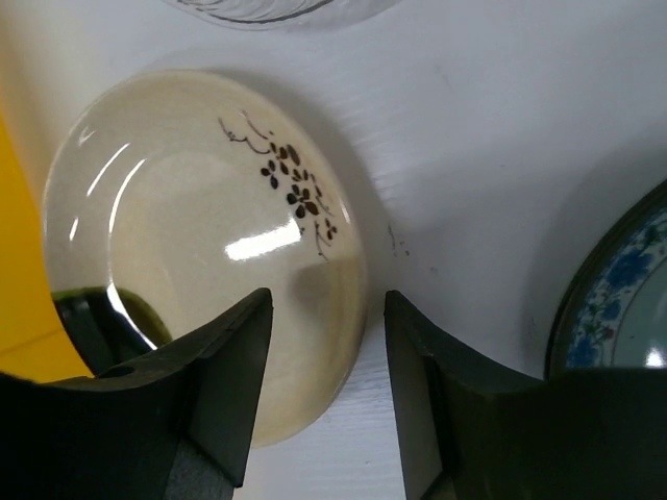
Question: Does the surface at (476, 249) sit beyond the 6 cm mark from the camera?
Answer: Yes.

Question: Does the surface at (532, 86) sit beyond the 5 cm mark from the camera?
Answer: Yes.

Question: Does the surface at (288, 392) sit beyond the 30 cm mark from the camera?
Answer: No.

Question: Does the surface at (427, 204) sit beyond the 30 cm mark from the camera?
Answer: No.

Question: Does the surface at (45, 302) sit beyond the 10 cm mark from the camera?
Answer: Yes.

